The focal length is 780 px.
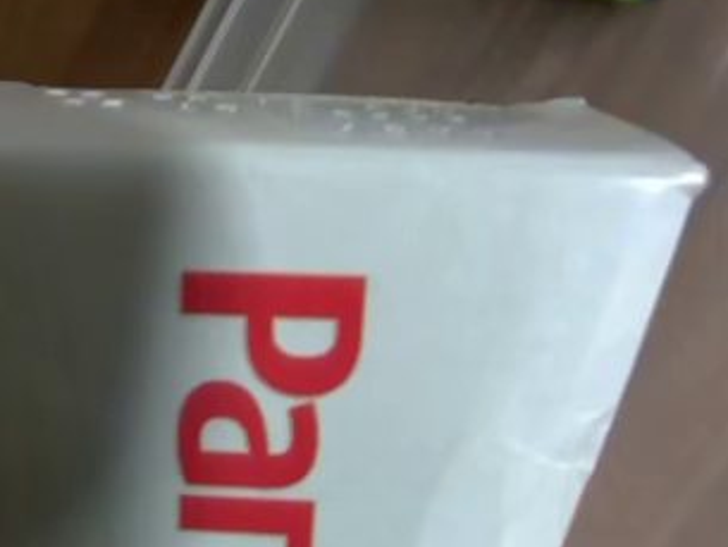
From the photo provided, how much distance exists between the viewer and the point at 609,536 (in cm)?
23.8

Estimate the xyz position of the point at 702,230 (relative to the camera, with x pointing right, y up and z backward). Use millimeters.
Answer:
(92, 11, -231)

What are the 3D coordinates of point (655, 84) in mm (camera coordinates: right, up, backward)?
(78, 51, -228)

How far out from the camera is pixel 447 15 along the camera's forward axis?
226 mm

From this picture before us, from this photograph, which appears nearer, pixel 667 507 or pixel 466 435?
pixel 466 435

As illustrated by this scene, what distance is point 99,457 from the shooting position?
5.2cm

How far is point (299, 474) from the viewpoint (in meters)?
0.054

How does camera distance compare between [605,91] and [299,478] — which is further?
[605,91]

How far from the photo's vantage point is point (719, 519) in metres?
0.237

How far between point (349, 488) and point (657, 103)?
0.658ft

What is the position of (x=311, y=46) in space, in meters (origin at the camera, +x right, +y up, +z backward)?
(-0.016, 0.065, -0.228)

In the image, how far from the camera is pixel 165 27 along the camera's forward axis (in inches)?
8.99

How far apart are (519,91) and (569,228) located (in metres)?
0.184

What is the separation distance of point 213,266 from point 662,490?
22.0 centimetres

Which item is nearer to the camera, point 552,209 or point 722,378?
point 552,209

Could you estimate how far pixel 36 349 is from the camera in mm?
50

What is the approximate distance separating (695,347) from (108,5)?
197 mm

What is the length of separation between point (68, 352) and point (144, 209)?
0.45 inches

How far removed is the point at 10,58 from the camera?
230 mm

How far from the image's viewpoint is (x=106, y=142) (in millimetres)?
49
